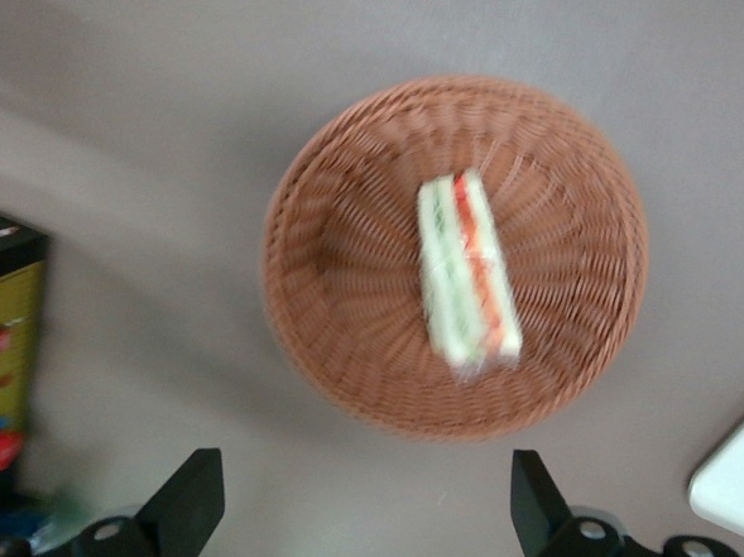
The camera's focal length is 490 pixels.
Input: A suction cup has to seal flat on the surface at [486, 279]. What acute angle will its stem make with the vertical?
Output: 50°.
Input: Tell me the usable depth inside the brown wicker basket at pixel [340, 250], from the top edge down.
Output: 4 centimeters.
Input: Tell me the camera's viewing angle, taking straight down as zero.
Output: 22°.
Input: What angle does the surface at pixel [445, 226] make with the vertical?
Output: 38°.
